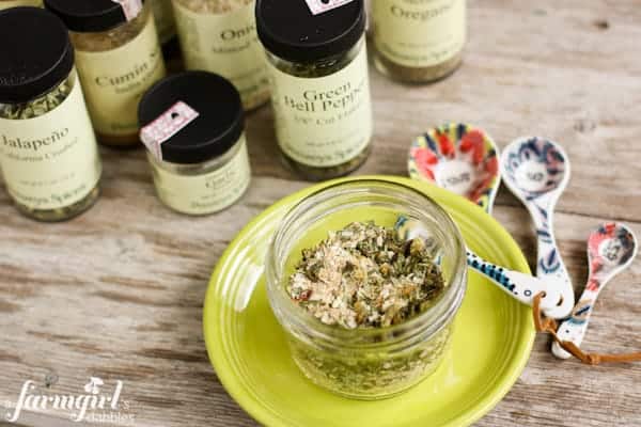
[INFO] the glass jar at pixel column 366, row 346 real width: 3.5 in
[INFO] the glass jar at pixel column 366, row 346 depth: 24.4 in
